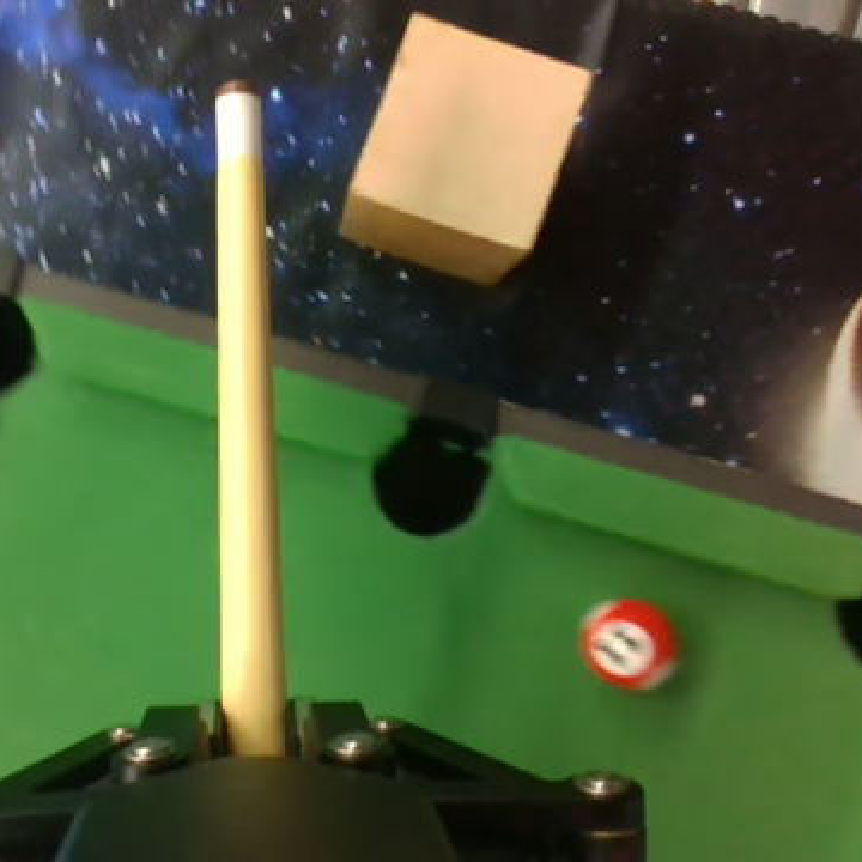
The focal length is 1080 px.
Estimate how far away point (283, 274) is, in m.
0.381
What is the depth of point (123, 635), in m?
0.324
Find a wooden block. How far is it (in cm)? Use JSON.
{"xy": [468, 144], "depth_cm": 32.4}
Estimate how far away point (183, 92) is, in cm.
38.5
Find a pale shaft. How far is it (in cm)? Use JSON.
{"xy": [245, 381], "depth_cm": 18.6}
